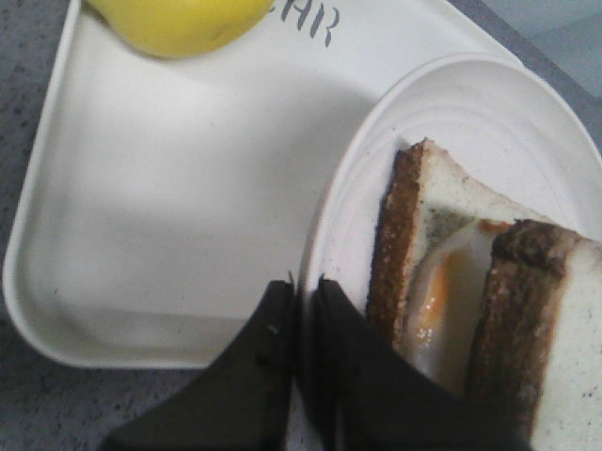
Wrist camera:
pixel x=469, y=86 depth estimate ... 18cm
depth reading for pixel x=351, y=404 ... 7cm
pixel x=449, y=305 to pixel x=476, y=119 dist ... 9cm
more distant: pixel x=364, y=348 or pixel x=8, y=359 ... Pixel x=8, y=359
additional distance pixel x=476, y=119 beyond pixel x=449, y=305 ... 5cm
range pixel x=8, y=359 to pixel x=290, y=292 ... 11cm
